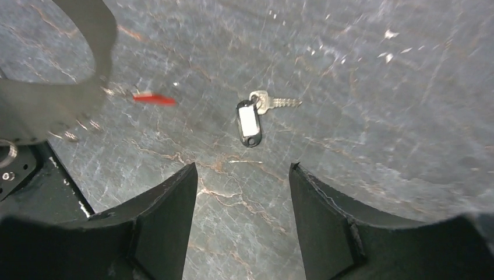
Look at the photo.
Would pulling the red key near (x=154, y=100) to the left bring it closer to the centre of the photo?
No.
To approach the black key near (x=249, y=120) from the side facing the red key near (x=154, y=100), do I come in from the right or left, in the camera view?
Left.
